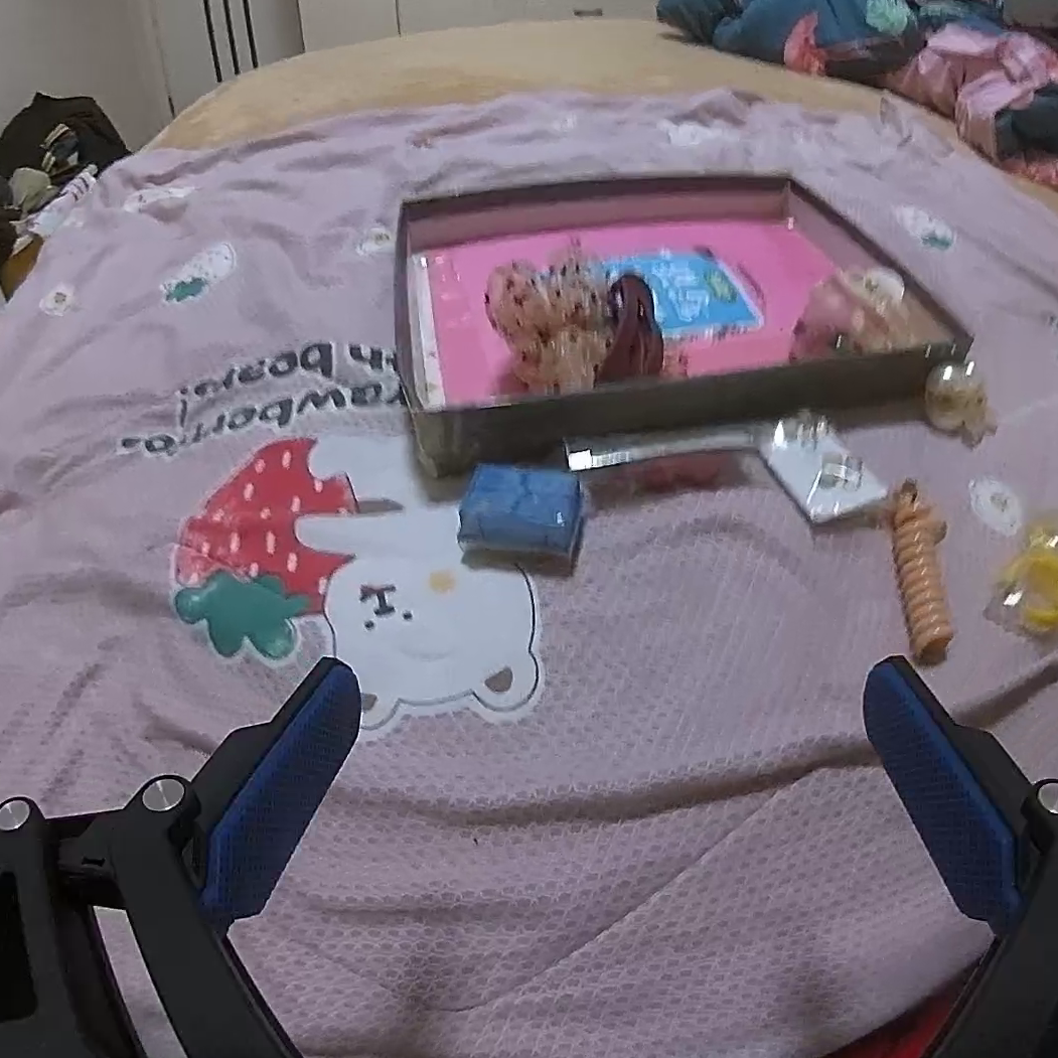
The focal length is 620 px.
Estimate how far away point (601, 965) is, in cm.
14.5
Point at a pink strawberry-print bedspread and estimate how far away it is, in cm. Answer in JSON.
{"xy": [611, 861], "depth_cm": 16.5}
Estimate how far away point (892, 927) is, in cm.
15.2
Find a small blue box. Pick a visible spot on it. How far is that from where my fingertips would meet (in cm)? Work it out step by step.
Where the fingertips would meet: at (607, 659), depth ≈ 13.1 cm
Small blue box: at (516, 511), depth ≈ 22.5 cm
Forward = object depth - fingertip depth = 22.5 - 13.1 = 9.4 cm
Right of the fingertips ≈ -3.3 cm
Down from the fingertips ≈ -2.9 cm
Straight-line distance = √(forward² + right² + down²) = √(9.4² + (-3.3)² + (-2.9)²) = 10.4 cm
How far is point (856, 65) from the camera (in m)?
0.931
